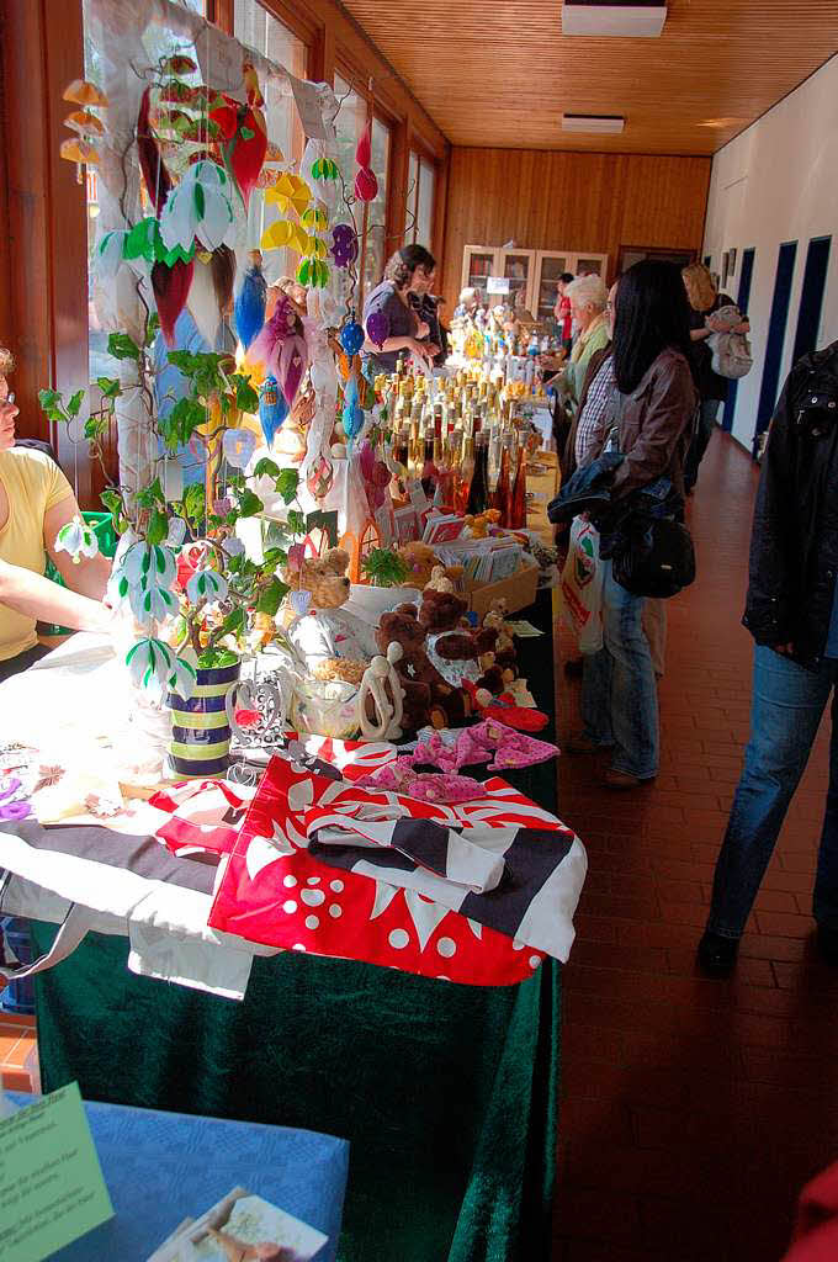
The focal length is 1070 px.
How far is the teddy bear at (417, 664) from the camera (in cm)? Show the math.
Opposite edges: (404, 604), (440, 728)
Real size ≈ 24.4 cm
Size in pixels = sqrt((440 - 404)^2 + (728 - 604)^2) = 129 px
Depth = focal length * real size / size in pixels = 1070 * 24.4 / 129 = 202.4 cm
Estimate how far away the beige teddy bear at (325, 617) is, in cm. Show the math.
Opposite edges: (302, 551), (343, 681)
Real size ≈ 25.2 cm
Size in pixels = sqrt((343 - 302)^2 + (681 - 551)^2) = 136 px
Depth = focal length * real size / size in pixels = 1070 * 25.2 / 136 = 198.3 cm
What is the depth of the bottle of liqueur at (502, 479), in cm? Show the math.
Opposite edges: (502, 442), (502, 526)
Real size ≈ 29.9 cm
Size in pixels = 526 - 442 = 84 px
Depth = focal length * real size / size in pixels = 1070 * 29.9 / 84 = 380.9 cm
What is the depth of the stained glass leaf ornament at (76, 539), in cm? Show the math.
Opposite edges: (62, 525), (92, 559)
Real size ≈ 6.3 cm
Size in pixels = sqrt((92 - 62)^2 + (559 - 525)^2) = 45 px
Depth = focal length * real size / size in pixels = 1070 * 6.3 / 45 = 149.8 cm
